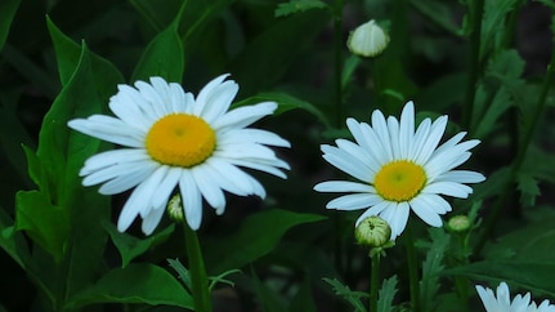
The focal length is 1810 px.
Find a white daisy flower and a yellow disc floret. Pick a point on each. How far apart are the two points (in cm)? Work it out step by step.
White daisy flower: at (179, 150), depth ~ 43.4 cm
Yellow disc floret: at (180, 141), depth ~ 43.6 cm
Offset in the image plane ~ 0.2 cm
Depth offset = 43.6 - 43.4 = 0.2 cm
Total distance = sqrt(offset in the image plane**2 + depth offset**2) = sqrt(0.2**2 + 0.2**2) = 0.3 cm
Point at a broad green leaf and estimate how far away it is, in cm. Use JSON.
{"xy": [551, 285], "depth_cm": 50.8}
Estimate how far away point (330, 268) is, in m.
0.629
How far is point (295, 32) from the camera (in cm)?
65.2
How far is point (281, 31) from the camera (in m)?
0.647
